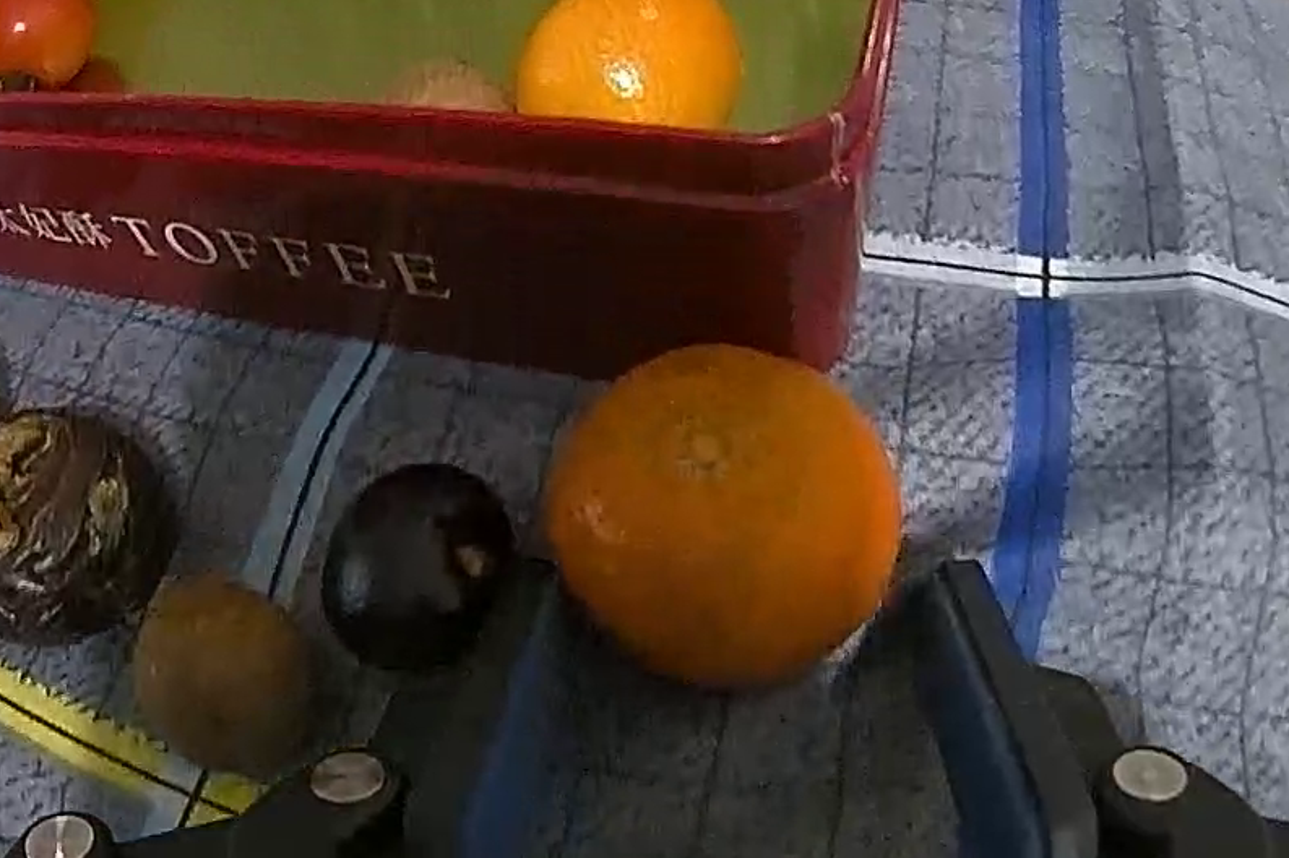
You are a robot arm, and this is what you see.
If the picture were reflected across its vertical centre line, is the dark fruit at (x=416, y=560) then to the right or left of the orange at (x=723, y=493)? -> right
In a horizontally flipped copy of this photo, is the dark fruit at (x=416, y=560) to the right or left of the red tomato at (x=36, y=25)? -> left
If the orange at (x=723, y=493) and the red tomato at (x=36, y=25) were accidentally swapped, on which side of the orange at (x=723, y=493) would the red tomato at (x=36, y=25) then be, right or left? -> right
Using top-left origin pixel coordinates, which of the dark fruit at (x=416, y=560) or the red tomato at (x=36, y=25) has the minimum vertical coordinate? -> the red tomato
